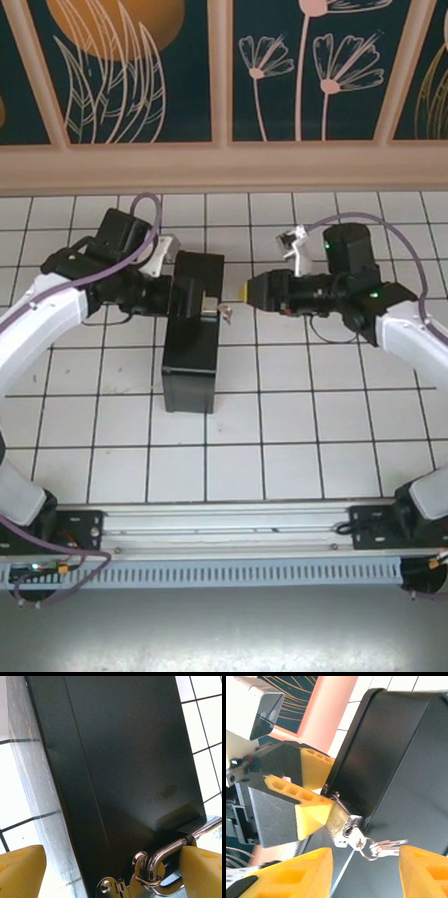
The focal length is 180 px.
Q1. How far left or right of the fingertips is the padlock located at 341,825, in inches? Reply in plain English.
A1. Maybe 0.7 in to the left.

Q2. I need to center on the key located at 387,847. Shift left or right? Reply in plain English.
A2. For the key located at 387,847, it's right.

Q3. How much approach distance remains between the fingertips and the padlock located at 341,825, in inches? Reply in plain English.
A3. Approximately 1.8 in.

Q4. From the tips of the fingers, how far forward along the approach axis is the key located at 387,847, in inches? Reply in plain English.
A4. Close to 1.7 in.

